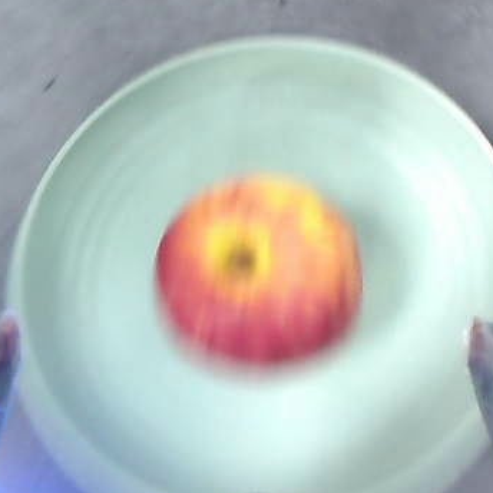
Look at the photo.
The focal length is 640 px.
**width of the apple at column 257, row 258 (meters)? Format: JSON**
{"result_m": 0.07}

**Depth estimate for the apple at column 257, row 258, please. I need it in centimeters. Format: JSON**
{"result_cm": 20}

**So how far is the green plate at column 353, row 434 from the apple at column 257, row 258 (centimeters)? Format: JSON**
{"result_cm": 9}

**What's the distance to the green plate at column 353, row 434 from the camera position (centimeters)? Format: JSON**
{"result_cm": 24}

